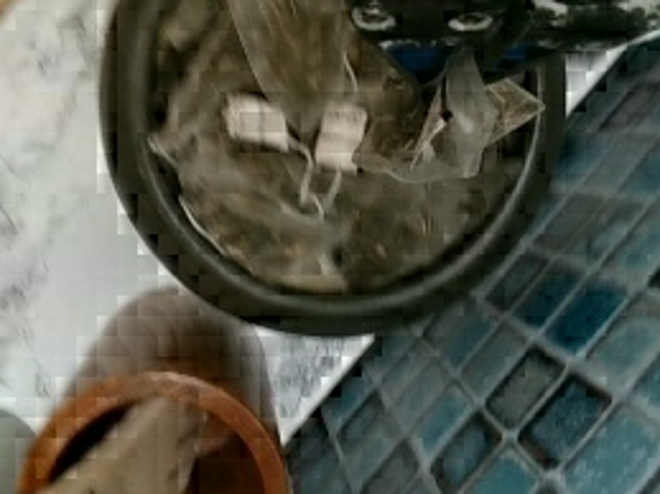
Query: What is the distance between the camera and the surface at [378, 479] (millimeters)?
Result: about 342 millimeters
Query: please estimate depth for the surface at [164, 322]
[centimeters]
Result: about 33.2 centimeters
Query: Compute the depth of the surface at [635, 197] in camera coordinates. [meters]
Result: about 0.319 meters
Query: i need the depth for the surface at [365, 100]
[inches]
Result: about 9.7 inches
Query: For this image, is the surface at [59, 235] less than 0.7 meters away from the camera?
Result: yes
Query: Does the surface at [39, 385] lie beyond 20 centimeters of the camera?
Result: yes
